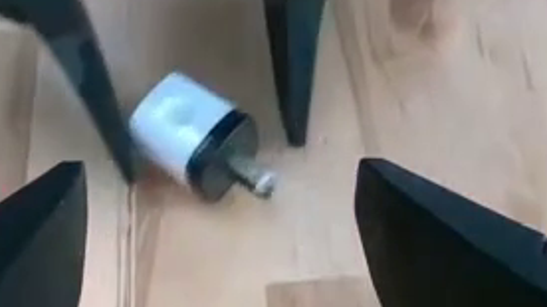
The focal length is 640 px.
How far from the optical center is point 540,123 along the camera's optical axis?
232mm

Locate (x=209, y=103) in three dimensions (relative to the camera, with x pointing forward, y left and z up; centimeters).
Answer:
(21.3, 2.2, 1.7)

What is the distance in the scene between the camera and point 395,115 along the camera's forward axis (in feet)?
0.780

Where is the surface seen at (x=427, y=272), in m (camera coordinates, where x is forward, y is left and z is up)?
(0.089, -0.019, -0.015)

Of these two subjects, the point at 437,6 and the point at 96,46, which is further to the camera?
the point at 437,6

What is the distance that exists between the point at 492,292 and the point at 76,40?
6.47 inches

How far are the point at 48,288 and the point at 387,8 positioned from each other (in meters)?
0.204

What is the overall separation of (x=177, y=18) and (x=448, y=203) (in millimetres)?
193

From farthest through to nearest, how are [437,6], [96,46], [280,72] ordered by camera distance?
[437,6] → [280,72] → [96,46]

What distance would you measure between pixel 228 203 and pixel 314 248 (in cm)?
3.3

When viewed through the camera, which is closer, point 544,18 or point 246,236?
point 246,236

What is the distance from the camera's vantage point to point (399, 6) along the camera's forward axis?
0.256 metres

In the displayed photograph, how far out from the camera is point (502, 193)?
0.224 meters

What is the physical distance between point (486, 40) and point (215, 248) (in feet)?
0.409

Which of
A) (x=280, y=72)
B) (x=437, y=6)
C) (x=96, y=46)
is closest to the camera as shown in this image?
(x=96, y=46)

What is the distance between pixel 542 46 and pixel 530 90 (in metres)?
0.019

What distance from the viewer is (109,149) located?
0.219 m

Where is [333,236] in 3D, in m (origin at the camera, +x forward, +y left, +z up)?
(0.223, -0.019, -0.027)

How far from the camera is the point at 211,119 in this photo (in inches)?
8.23

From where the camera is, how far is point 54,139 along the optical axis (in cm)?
24.6

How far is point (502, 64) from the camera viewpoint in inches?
9.51

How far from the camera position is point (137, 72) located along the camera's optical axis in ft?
0.838

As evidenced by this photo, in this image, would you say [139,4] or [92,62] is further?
[139,4]
